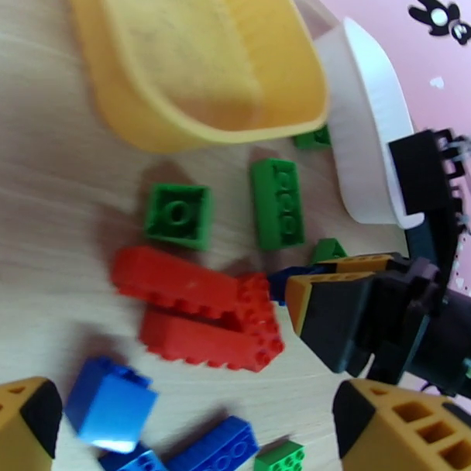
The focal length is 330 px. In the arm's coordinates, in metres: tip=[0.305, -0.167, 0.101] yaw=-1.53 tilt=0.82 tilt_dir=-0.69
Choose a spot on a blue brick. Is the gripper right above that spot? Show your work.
Blue brick: at (111, 402)
Where the gripper would land: (97, 345)
Gap right in the image ~ -0.005 m, ignoring height (the point only appears right of the landing spot because of the viewpoint)
Gap up in the image ~ -0.023 m
Image right, in the arm's axes = (cos(yaw), sin(yaw)) = (cos(-1.53), sin(-1.53)) = (0.041, -0.999)
Image up, in the arm's axes = (-sin(yaw), cos(yaw)) = (0.999, 0.041)
Move = gap right * image right + gap up * image up = -0.005 * (0.041, -0.999) + (-0.023) * (0.999, 0.041) = (-0.023, 0.004) m
Goal = tip + move = (0.305, -0.167) + (-0.023, 0.004) = (0.282, -0.163) m
Length of the move = sqrt((-0.023)**2 + 0.004**2) = 0.023 m
Lined up (within 0.02 m)? 0.023 >= 0.02, so no
